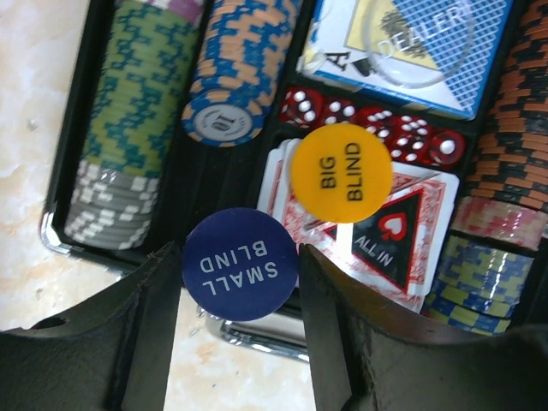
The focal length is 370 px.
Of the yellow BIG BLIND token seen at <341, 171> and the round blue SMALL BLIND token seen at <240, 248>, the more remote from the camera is the yellow BIG BLIND token.
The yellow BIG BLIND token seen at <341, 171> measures 4.8 cm across.
